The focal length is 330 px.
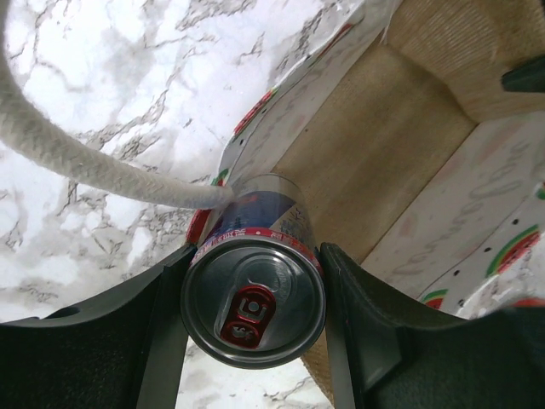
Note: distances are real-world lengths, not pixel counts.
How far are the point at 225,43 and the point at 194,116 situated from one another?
0.067 m

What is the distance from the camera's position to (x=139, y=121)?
0.297m

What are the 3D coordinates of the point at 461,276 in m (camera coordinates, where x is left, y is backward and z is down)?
(-0.097, -0.172, 0.035)

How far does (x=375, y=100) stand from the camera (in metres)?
0.280

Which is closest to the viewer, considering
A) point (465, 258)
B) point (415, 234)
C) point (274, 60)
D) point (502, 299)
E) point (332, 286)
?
point (332, 286)

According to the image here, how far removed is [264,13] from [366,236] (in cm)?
21.0

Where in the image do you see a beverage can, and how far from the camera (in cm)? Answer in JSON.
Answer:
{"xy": [251, 302], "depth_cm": 11.6}

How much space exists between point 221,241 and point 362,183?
0.203m

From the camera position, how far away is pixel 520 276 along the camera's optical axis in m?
0.298

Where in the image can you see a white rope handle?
(85, 157)

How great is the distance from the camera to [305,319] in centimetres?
11.9

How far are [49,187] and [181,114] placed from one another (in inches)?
5.73

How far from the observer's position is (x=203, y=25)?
0.281m

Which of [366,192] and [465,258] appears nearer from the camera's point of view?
[465,258]

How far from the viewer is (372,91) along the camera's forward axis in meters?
0.278

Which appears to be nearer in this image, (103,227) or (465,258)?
(465,258)

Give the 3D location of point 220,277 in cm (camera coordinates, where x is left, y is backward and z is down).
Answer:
(1.9, -11.6, 2.4)

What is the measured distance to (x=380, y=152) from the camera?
0.941ft

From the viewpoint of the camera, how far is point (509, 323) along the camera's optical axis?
3.6 centimetres
